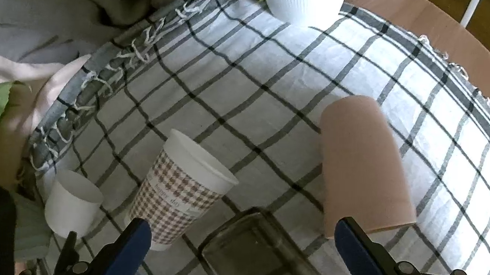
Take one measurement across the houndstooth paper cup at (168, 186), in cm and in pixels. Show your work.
Real span ≈ 5.4 cm
Opposite edges: (151, 167), (197, 217)
Span in pixels = √((197 − 151)² + (217 − 167)²) = 68 px
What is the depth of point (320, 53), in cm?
24.9
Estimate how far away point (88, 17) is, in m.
0.21
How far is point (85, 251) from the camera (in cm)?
22.4
